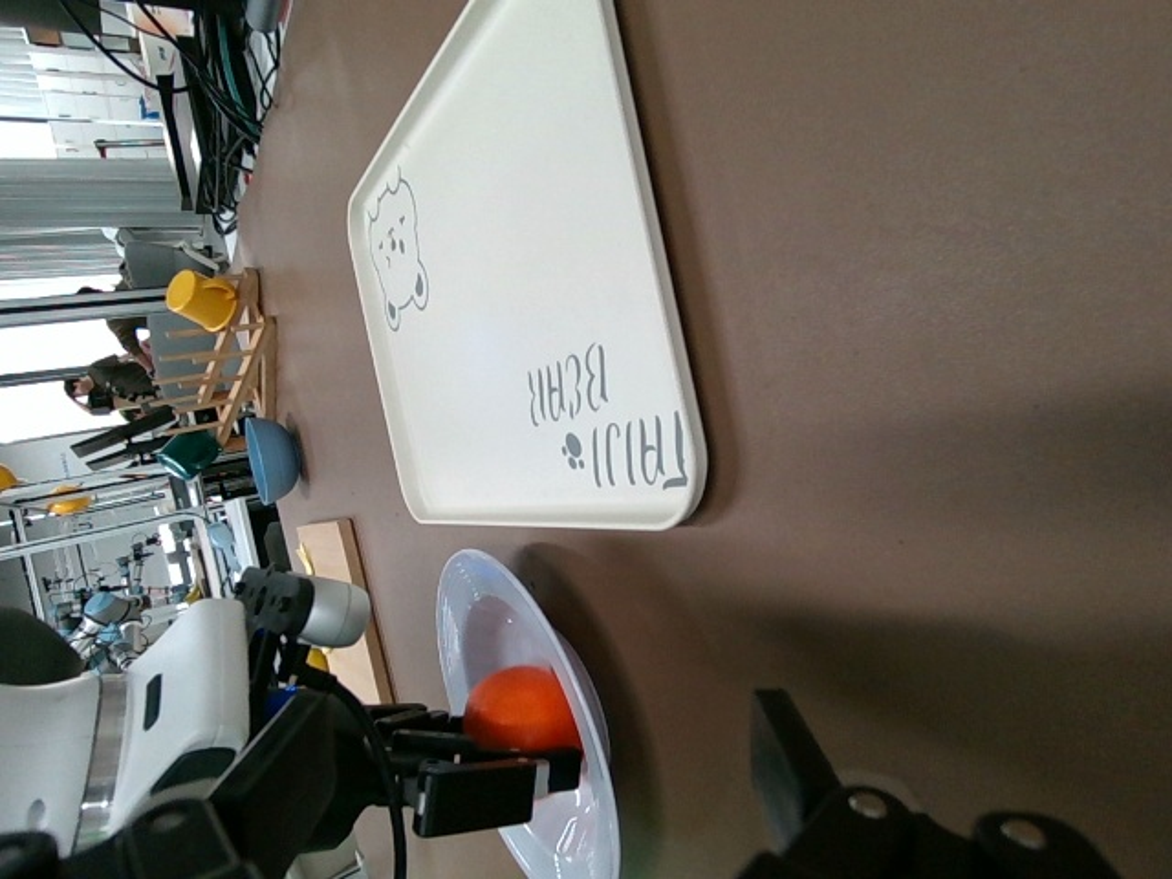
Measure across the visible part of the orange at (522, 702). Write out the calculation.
Actual size: about 4.8 cm
Edges: (522, 665), (522, 751)
Size in pixels = 751 - 665 = 86 px
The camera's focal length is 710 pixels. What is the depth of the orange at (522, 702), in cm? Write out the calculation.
Depth = focal length * actual size / size in pixels = 710 * 4.8 / 86 = 39.6 cm
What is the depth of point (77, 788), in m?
0.312
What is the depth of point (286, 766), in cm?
12.4
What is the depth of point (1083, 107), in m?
0.155
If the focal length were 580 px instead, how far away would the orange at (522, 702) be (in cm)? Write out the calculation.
Depth = focal length * actual size / size in pixels = 580 * 4.8 / 86 = 32.4 cm
